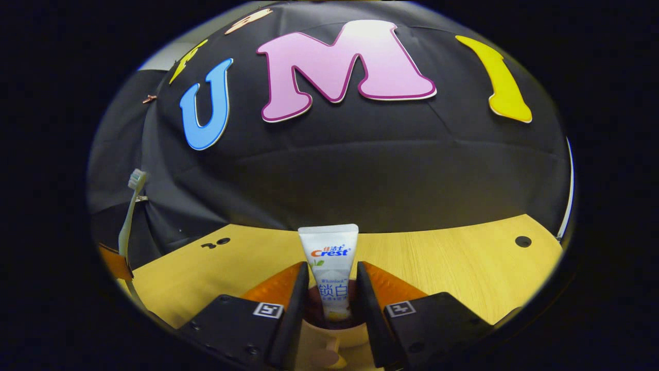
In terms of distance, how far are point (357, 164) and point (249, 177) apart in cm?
30.3

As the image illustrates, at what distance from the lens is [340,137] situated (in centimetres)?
31.2

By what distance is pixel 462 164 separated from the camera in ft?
0.860

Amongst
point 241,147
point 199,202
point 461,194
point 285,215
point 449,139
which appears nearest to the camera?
point 449,139

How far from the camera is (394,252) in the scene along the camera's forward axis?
0.317m

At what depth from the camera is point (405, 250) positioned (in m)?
0.312

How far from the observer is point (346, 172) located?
34.8 cm

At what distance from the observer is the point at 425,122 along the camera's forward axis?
0.251 m

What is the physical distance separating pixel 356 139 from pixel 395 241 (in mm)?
279

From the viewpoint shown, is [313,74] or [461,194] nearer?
[313,74]

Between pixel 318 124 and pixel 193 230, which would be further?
pixel 193 230

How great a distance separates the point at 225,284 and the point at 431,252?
0.445 m

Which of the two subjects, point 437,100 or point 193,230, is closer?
point 437,100

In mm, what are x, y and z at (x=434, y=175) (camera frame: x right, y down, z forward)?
(215, -33, 295)

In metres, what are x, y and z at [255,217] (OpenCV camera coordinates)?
(-0.267, 0.110, 0.537)

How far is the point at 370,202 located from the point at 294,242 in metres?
0.241

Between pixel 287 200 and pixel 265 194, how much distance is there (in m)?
0.072

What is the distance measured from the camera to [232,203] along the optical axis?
53.5 cm

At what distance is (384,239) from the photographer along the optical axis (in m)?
0.380

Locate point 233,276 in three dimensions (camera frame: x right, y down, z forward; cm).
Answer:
(-21.7, 22.1, 27.5)

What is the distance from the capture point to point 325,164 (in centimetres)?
35.1

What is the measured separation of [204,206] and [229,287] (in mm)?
515

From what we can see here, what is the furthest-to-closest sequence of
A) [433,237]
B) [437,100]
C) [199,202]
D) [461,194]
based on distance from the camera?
[199,202], [433,237], [461,194], [437,100]
